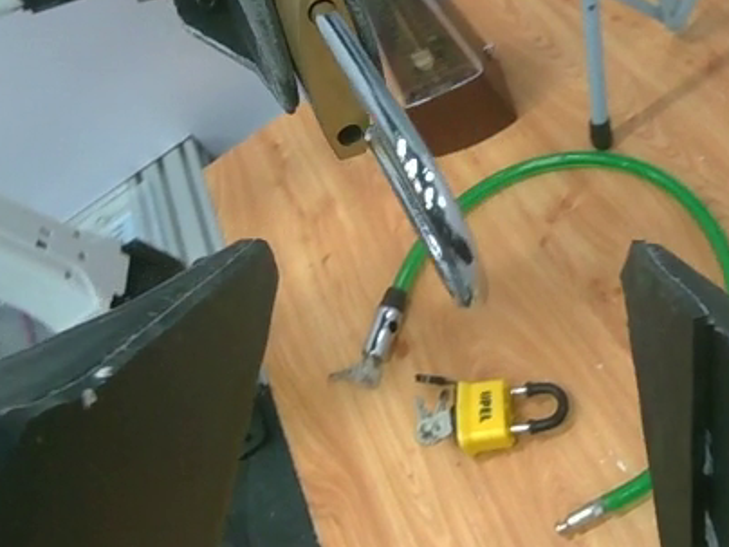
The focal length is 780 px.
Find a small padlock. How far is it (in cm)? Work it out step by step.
Pixel: (470, 416)
Edge pixels: (488, 449), (493, 379)
Size in the image = sqrt((493 - 488)^2 + (449 - 379)^2) = 70 px
True size: about 4.7 cm
Distance = focal length * true size / size in the image = 780 * 4.7 / 70 = 52.4 cm
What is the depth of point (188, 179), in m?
0.846
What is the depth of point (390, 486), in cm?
55.5
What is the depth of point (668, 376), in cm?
11.1
